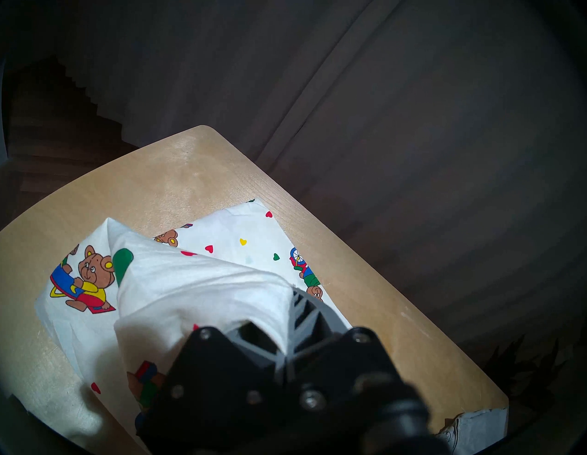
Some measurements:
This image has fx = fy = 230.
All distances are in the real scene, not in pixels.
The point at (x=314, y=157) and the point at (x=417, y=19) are 0.55 m apart.
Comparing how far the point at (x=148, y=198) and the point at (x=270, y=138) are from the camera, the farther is the point at (x=270, y=138).
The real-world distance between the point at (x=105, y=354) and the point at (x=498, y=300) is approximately 1.39 m.
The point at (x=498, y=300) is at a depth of 0.91 m.
